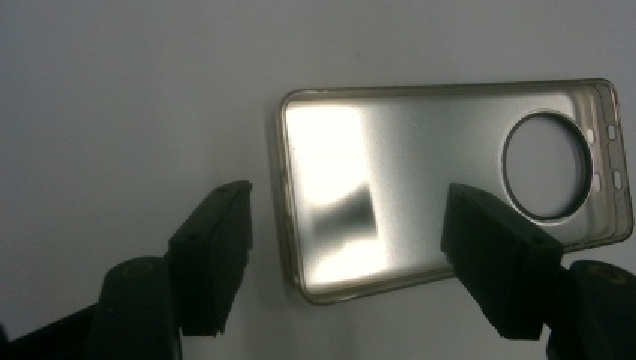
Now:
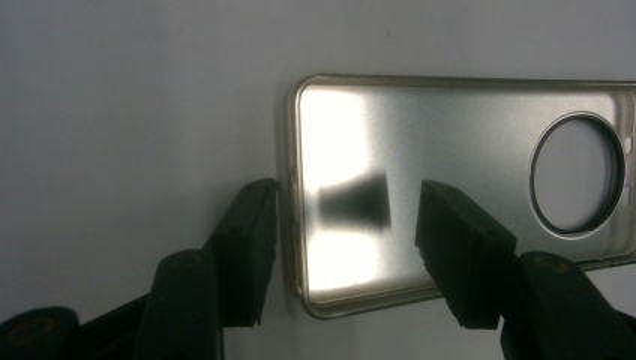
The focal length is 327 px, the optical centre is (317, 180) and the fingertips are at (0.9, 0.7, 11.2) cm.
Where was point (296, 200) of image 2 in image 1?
[289, 199]
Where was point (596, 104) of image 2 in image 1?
[554, 101]
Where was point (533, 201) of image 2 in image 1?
[508, 193]
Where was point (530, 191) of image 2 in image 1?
[504, 184]
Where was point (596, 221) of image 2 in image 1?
[572, 207]
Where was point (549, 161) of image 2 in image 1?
[517, 155]
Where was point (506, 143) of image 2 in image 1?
[475, 142]
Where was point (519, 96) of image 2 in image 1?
[482, 99]
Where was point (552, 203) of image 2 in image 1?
[527, 193]
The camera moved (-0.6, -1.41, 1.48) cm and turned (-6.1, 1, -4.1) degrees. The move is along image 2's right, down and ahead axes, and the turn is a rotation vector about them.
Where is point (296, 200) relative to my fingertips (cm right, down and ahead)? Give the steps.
Match in image 1: (289, 199)
Lens distortion: small
Corrected for the turn = (289, 199) rotated by (6.1, -1, 4.1) degrees = (283, 162)
Parallax in y = 162 − 200 = -38 px
Pixels from centre = 162 − 180 = -18 px
Depth = (focal length × move down − pixels from centre × move ahead) ÷ parallax = (327 × (-1.41) − (-18) × 1.48) ÷ (-38) = (-461.07 − (-26.64)) ÷ (-38) = -434.43 ÷ (-38) = 11.4 cm
Right of the camera = (x − centre x) × depth ÷ focal length = (296 − 317) × 11.4 ÷ 327 = -0.7 cm
Down from the camera = (y − centre y) × depth ÷ focal length = (200 − 180) × 11.4 ÷ 327 = 0.7 cm
Offset = (right, down, depth) − fingertips = (-0.7, 0.7, 11.4) − (0.9, 0.7, 11.2) = (-1.6, 0.0, 0.2) cm
Is that point where the fingertips would close? yes
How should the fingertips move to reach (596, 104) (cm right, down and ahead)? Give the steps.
Match in image 1: (554, 101)
Lens distortion: small
Corrected for the turn = (554, 101) rotated by (6.1, -1, 4.1) degrees = (558, 82)
Parallax in x = 558 − 596 = -38 px
Pixels from centre = 558 − 317 = 241 px
Depth = (focal length × move right − pixels from centre × move ahead) ÷ parallax = (327 × (-0.6) − 241 × 1.48) ÷ (-38) = (-196.2 − 356.68) ÷ (-38) = -552.88 ÷ (-38) = 14.5 cm
Right of the camera = (x − centre x) × depth ÷ focal length = (596 − 317) × 14.5 ÷ 327 = 12.4 cm
Down from the camera = (y − centre y) × depth ÷ focal length = (104 − 180) × 14.5 ÷ 327 = -3.4 cm
Offset = (right, down, depth) − fingertips = (12.4, -3.4, 14.5) − (0.9, 0.7, 11.2) = (11.5, -4.1, 3.3) cm
Is that point where the fingertips would close? no
